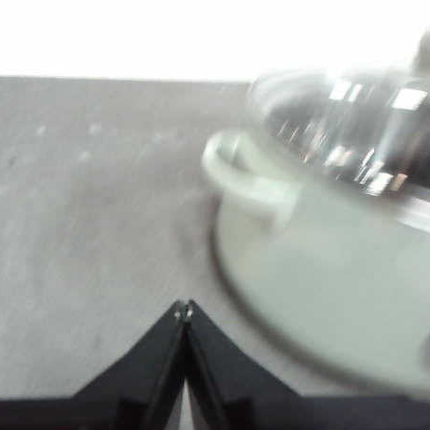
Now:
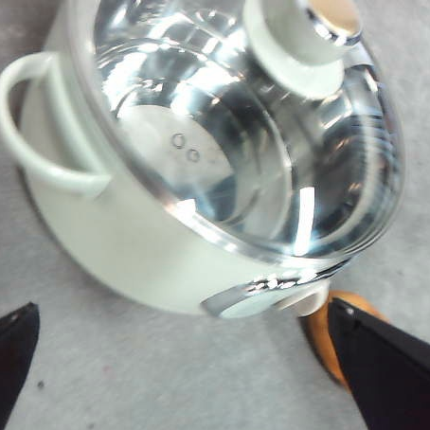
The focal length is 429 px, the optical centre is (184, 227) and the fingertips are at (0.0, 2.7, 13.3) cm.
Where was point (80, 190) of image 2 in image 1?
[269, 210]
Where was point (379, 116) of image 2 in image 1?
out of view
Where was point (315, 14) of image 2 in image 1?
out of view
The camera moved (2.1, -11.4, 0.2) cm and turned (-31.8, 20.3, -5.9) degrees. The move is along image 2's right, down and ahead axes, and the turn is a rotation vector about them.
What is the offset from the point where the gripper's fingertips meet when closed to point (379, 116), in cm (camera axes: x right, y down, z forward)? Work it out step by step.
Same point in image 1: out of view, so can't triangulate
Depth ≈ 31.7 cm
Right of the camera = (x − centre x) × depth / focal length = (379 − 184) × 31.7 / 429 = 14.4 cm
Down from the camera = (y − centre y) × depth / focal length = (116 − 227) × 31.7 / 429 = -8.2 cm
Offset = (right, down, depth) − fingertips = (14.4, -8.2, 31.7) − (0.0, 2.7, 13.3) = (14.4, -10.9, 18.4) cm
Between the fingers? no
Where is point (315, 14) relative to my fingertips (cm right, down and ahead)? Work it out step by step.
Same point in image 1: out of view, so can't triangulate
Depth ≈ 20.5 cm
Right of the camera = (x − centre x) × depth / focal length = (315 − 184) × 20.5 / 429 = 6.3 cm
Down from the camera = (y − centre y) × depth / focal length = (14 − 227) × 20.5 / 429 = -10.2 cm
Offset = (right, down, depth) − fingertips = (6.3, -10.2, 20.5) − (0.0, 2.7, 13.3) = (6.3, -12.9, 7.2) cm
Between the fingers? no
